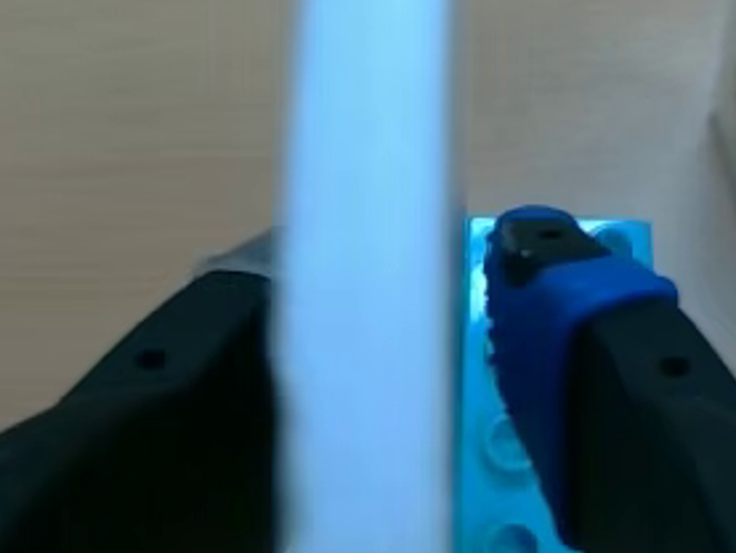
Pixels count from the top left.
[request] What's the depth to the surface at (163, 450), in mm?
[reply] It's about 89 millimeters away.
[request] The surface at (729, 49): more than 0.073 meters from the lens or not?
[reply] yes
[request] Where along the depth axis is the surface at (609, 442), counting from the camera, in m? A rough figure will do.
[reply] I'd estimate 0.09 meters.
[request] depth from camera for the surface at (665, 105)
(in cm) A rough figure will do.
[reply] Around 21 centimeters.
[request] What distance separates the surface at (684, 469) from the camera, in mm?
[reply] Roughly 74 millimeters.
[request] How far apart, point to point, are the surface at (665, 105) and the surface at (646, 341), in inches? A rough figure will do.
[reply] Just about 5 inches.
